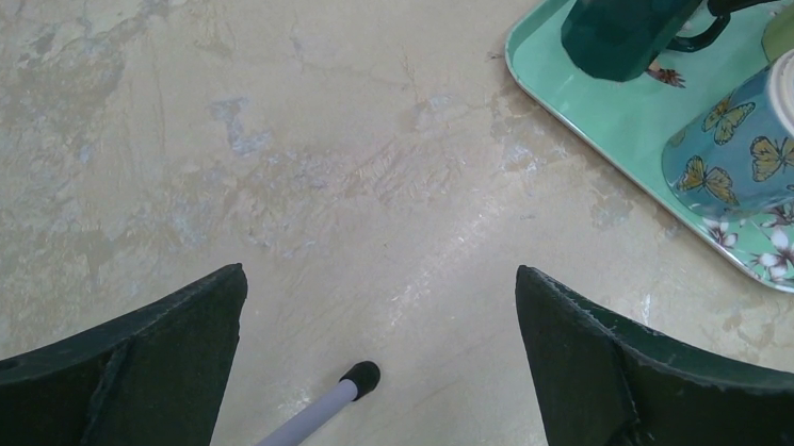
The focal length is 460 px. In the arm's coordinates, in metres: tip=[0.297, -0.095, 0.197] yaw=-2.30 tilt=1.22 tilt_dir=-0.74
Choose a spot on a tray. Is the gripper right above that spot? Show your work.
Tray: pixel (784, 245)
Going straight down, the gripper lands at: (384, 333)
Offset right in the image ~ 0.310 m
Offset up in the image ~ 0.066 m
Image right, in the arm's axes = (cos(yaw), sin(yaw)) = (cos(-2.30), sin(-2.30)) = (-0.666, -0.746)
Image up, in the arm's axes = (-sin(yaw), cos(yaw)) = (0.746, -0.666)
Move = offset right * image right + offset up * image up = 0.310 * (-0.666, -0.746) + 0.066 * (0.746, -0.666) = (-0.157, -0.275) m
New position = tip + move = (0.297, -0.095) + (-0.157, -0.275) = (0.140, -0.370) m
Length of the move = sqrt((-0.157)**2 + (-0.275)**2) = 0.317 m
Lined up (within 0.02 m)? 0.317 >= 0.02, so no
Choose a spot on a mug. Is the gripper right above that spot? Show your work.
Mug: pixel (757, 155)
Going straight down, the gripper lands at: (384, 333)
Offset right in the image ~ 0.231 m
Offset up in the image ~ 0.099 m
Image right, in the arm's axes = (cos(yaw), sin(yaw)) = (cos(-2.30), sin(-2.30)) = (-0.666, -0.746)
Image up, in the arm's axes = (-sin(yaw), cos(yaw)) = (0.746, -0.666)
Move = offset right * image right + offset up * image up = 0.231 * (-0.666, -0.746) + 0.099 * (0.746, -0.666) = (-0.080, -0.238) m
New position = tip + move = (0.297, -0.095) + (-0.080, -0.238) = (0.217, -0.333) m
Length of the move = sqrt((-0.080)**2 + (-0.238)**2) = 0.251 m
Lined up (within 0.02 m)? 0.251 >= 0.02, so no
